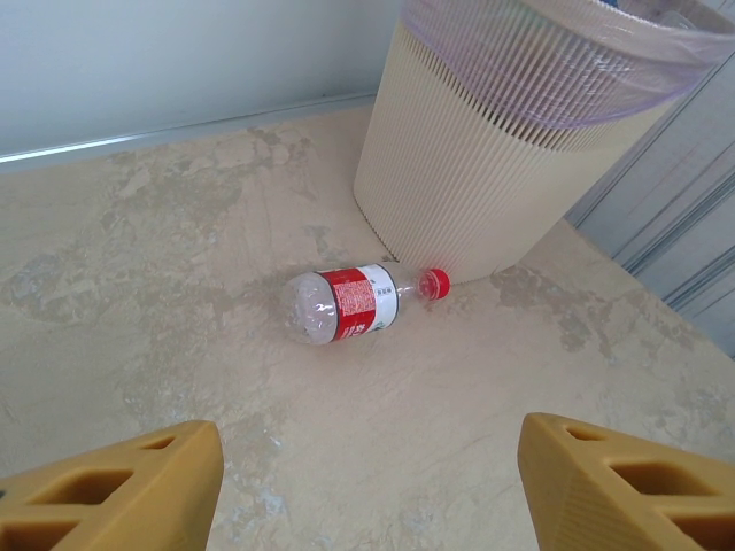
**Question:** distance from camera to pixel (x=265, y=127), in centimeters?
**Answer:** Approximately 60.0 centimeters.

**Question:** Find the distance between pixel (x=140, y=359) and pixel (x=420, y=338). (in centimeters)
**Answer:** ~25.4 centimeters

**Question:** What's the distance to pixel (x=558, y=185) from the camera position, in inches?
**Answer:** I'd estimate 15.4 inches.

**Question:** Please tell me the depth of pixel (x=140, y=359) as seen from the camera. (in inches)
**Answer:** That's 13.9 inches.

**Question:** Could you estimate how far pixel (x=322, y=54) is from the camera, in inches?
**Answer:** 27.9 inches, roughly.

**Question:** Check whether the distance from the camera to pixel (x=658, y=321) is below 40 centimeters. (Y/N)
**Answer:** N

